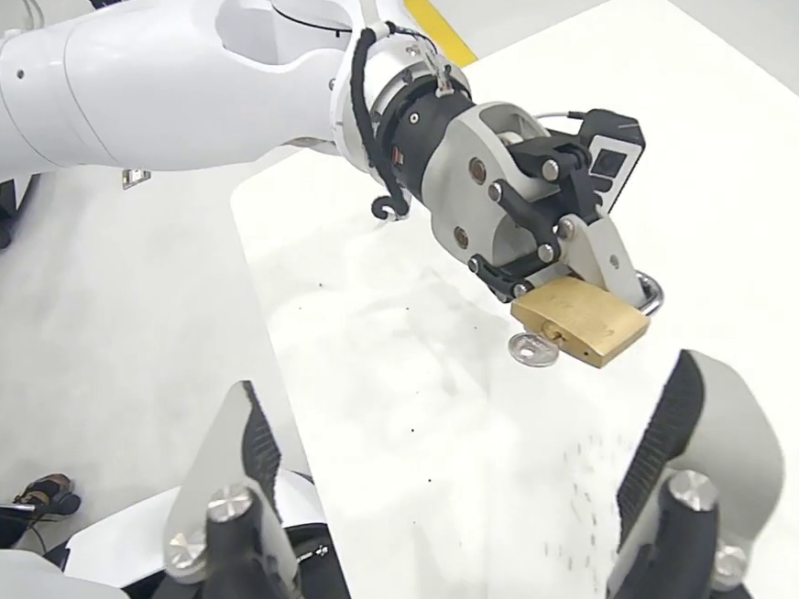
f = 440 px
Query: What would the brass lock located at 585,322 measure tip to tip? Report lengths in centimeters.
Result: 4.8 centimeters
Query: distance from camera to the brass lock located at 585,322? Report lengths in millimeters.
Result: 169 millimeters
